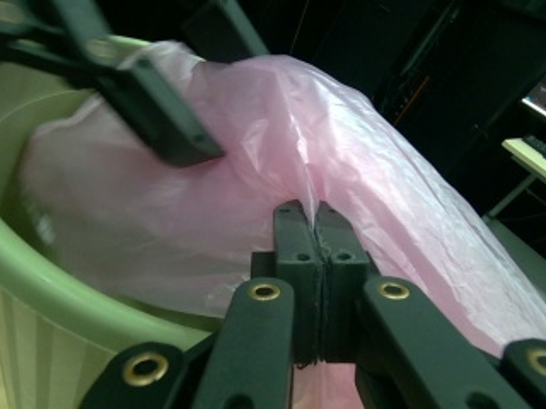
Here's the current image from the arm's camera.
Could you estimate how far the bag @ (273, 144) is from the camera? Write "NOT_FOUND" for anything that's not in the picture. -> 11.6 cm
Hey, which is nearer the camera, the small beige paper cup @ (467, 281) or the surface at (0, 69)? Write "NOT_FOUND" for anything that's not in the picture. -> NOT_FOUND
